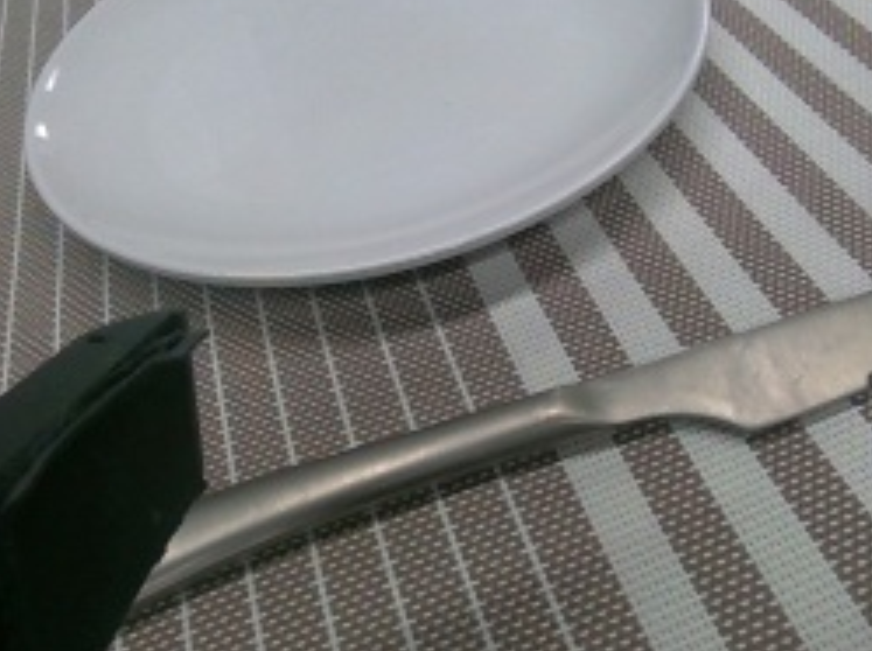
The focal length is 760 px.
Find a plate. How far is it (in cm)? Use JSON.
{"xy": [400, 57], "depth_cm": 23.5}
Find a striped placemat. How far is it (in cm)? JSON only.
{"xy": [677, 565], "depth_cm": 13.2}
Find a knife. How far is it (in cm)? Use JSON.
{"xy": [744, 383], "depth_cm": 15.0}
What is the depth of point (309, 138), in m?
0.216
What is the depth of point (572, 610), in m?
0.130
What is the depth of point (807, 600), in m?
0.126
